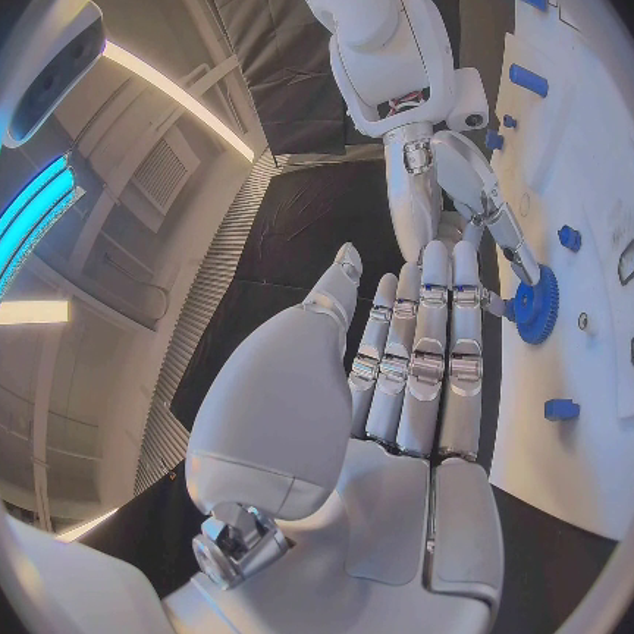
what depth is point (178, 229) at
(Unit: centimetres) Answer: Depth: 162.4 cm.
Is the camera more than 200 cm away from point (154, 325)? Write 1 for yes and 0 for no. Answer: 0
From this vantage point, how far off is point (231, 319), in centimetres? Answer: Roughly 102.7 cm.
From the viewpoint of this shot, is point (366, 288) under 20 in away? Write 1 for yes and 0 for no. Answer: 0
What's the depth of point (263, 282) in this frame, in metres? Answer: I'd estimate 1.015 m.
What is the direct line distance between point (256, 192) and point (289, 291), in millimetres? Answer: I get 993 mm.
